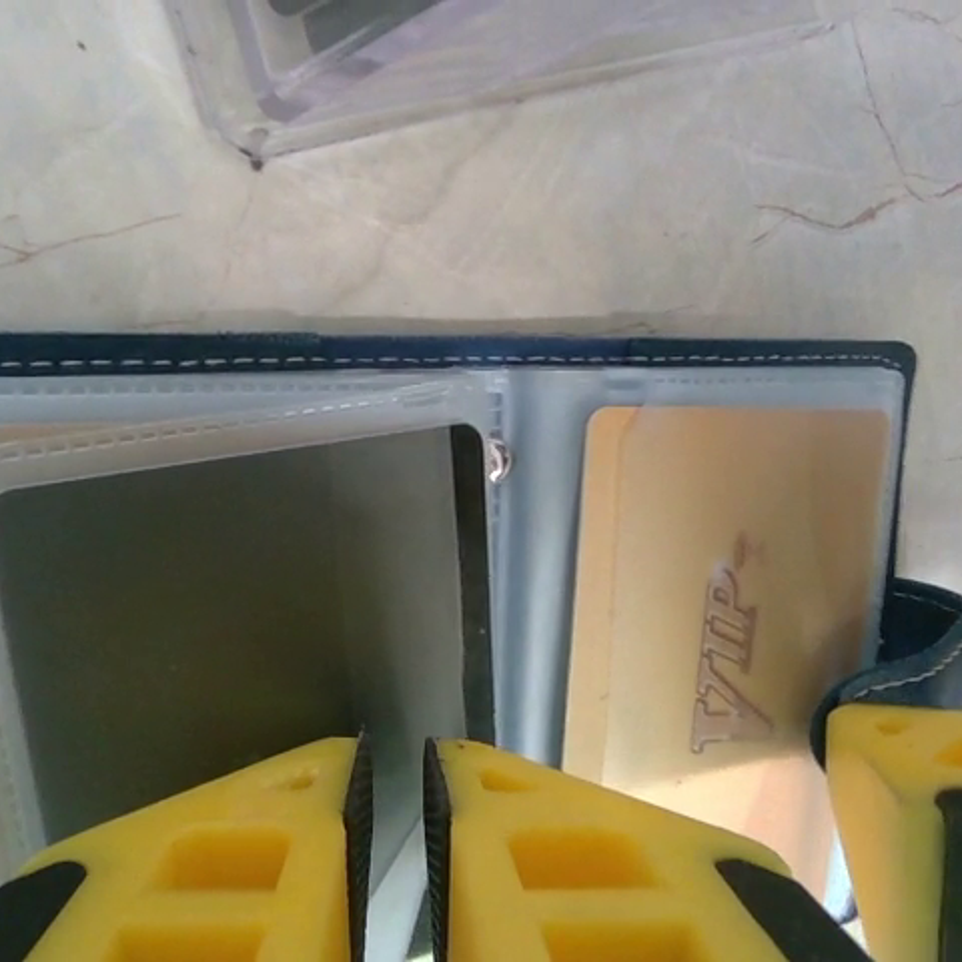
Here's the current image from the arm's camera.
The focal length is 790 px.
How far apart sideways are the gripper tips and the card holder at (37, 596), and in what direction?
Left: 3.9 centimetres.

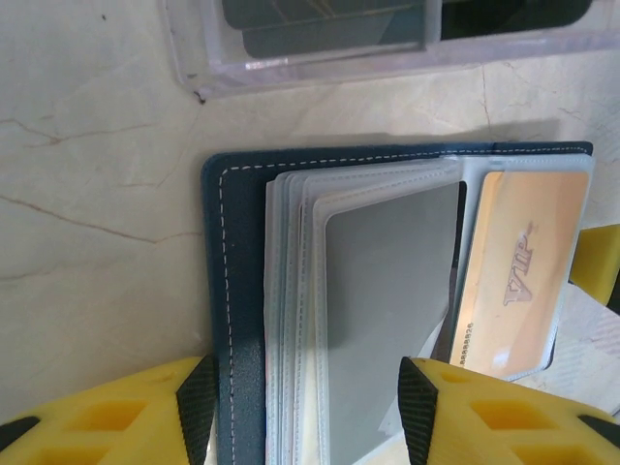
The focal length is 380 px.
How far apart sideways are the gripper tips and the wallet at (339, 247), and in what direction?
Right: 0.8 centimetres.

